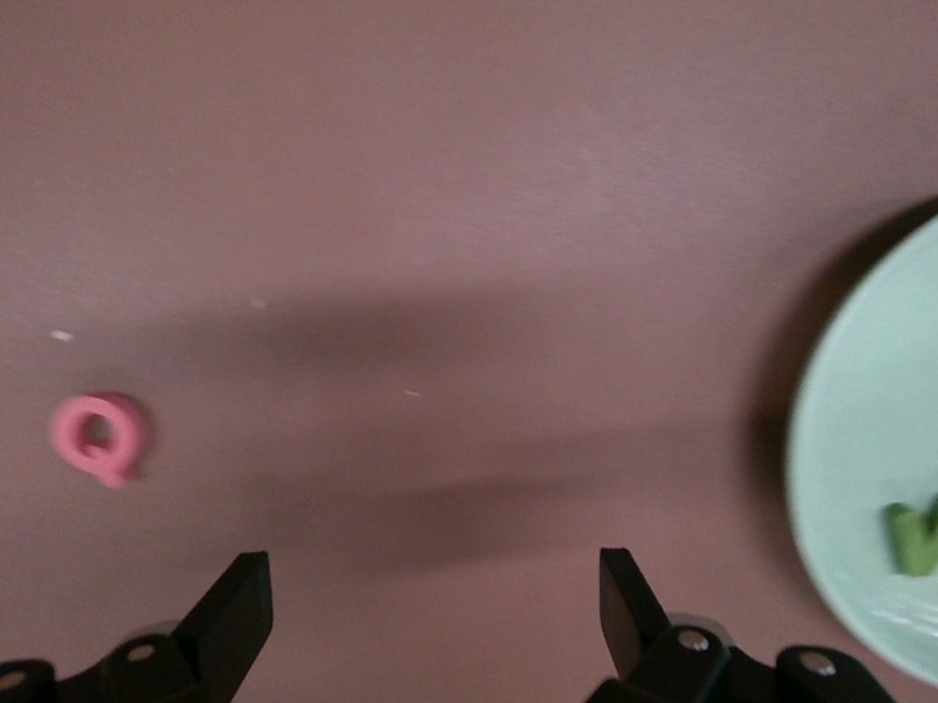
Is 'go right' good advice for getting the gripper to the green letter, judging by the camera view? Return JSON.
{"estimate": "yes"}
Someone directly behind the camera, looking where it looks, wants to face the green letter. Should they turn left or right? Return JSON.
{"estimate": "right"}
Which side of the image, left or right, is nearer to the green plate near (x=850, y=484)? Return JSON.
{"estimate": "right"}
